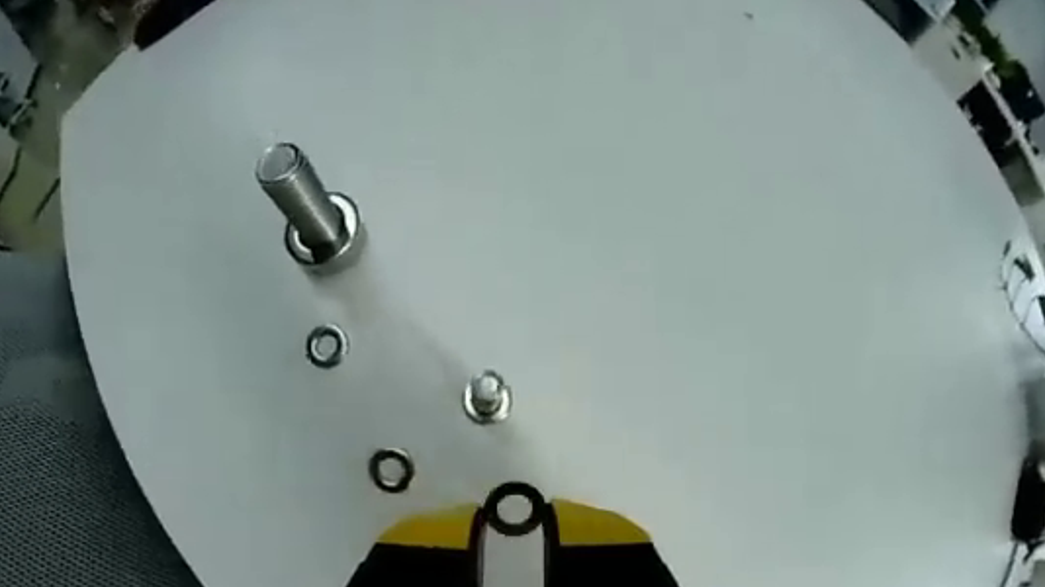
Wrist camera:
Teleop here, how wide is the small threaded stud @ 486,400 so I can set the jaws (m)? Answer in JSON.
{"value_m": 0.020}
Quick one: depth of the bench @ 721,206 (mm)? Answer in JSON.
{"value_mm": 199}
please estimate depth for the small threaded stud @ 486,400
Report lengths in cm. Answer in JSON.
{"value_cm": 17.0}
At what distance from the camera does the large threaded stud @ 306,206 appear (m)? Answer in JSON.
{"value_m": 0.138}
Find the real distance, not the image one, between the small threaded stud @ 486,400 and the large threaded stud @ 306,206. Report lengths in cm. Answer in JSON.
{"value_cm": 10.5}
